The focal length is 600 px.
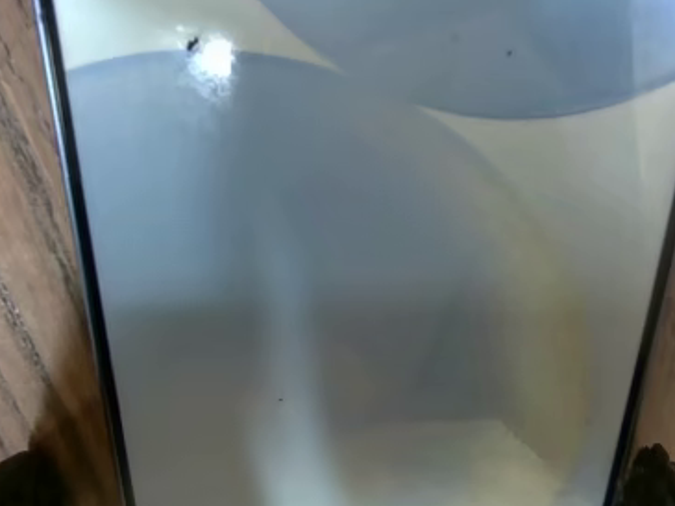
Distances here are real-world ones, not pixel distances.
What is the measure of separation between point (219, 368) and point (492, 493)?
0.047 meters

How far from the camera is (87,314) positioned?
85mm

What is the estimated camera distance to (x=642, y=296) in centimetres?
8.4

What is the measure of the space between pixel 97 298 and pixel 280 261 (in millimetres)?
26

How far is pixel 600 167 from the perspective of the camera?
78mm

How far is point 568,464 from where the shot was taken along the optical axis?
0.091 meters

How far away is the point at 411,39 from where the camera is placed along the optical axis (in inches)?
2.82

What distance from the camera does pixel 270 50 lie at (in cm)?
7.2

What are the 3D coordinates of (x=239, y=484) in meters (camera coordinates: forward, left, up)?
(0.093, 0.015, -0.036)

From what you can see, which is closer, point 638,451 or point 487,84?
point 487,84

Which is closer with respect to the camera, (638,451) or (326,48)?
(326,48)

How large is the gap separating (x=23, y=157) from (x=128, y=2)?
0.081 feet

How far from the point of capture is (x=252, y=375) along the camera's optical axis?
0.087 m

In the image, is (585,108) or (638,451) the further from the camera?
(638,451)

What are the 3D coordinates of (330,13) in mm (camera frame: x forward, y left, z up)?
(70, 1, 28)

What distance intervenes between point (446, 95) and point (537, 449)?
0.055 m

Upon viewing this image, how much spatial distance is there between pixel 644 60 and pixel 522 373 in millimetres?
45

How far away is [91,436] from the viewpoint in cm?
9.3

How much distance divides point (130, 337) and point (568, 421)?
6.6 cm

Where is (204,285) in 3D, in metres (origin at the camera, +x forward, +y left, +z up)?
(0.083, 0.018, -0.004)

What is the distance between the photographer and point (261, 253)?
81mm
